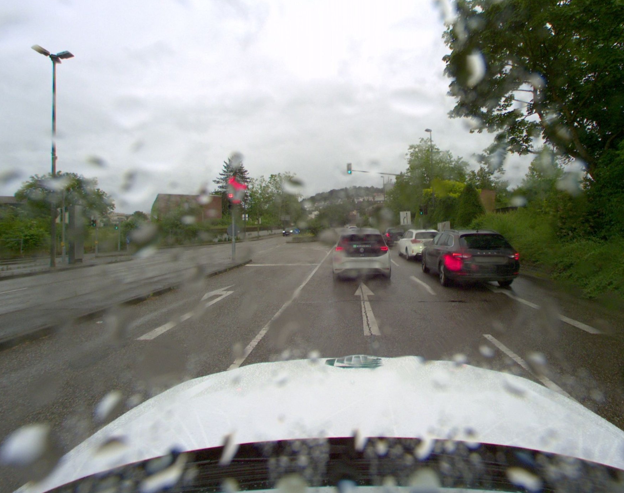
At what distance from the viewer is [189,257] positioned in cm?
2187

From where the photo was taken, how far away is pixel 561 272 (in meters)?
8.12

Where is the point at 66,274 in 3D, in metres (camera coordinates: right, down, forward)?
(-9.60, 1.05, 14.98)

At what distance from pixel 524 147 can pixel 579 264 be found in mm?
7741

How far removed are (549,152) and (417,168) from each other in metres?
41.4

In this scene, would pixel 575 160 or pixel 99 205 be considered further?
pixel 99 205

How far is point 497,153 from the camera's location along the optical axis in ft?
46.7

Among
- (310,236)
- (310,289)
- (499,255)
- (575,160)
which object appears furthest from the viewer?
(310,236)

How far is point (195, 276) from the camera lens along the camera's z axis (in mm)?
11176

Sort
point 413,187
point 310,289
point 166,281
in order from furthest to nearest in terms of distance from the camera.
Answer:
point 413,187 → point 166,281 → point 310,289

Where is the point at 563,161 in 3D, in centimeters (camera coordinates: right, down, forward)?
(1015, -337, 1279)

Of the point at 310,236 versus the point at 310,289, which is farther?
the point at 310,236

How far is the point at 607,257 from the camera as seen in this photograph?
7.61m

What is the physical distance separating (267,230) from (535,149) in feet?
180

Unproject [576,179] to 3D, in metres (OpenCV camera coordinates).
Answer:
(8.25, -2.04, 9.87)

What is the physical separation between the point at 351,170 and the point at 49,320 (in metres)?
25.0

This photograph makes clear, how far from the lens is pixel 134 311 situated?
7.12m

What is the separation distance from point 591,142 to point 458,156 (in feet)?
156

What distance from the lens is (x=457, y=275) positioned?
7.97 metres

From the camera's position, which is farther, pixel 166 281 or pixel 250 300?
pixel 166 281

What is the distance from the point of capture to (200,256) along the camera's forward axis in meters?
22.1

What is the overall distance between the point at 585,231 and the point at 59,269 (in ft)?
67.6

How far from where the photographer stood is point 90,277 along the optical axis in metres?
13.1
